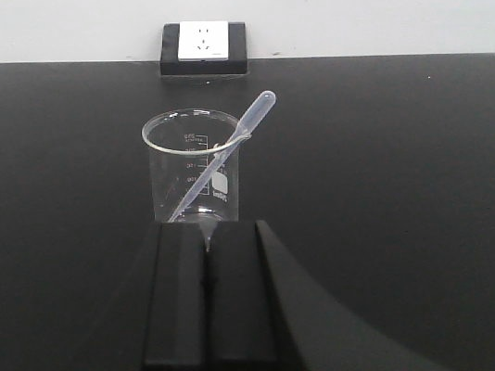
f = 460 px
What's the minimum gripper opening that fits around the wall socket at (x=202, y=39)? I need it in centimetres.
8.5 cm

